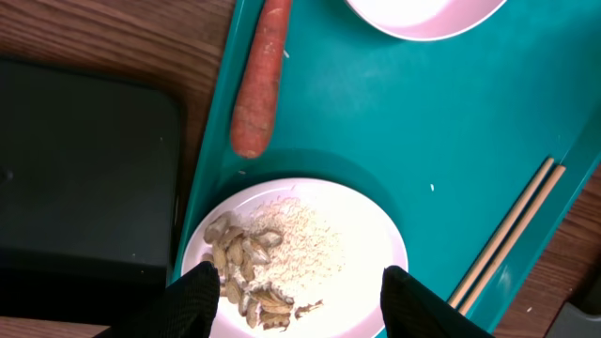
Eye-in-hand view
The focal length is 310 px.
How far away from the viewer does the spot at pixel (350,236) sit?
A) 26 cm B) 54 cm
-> A)
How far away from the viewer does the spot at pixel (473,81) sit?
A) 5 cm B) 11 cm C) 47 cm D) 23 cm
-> D)
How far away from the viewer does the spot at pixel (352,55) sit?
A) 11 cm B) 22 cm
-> B)
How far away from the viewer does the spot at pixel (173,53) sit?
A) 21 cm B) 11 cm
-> A)
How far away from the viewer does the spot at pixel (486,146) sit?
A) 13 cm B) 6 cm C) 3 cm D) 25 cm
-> D)
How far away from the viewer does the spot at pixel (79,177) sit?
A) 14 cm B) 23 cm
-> B)
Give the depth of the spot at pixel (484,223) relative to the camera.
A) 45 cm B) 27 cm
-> B)
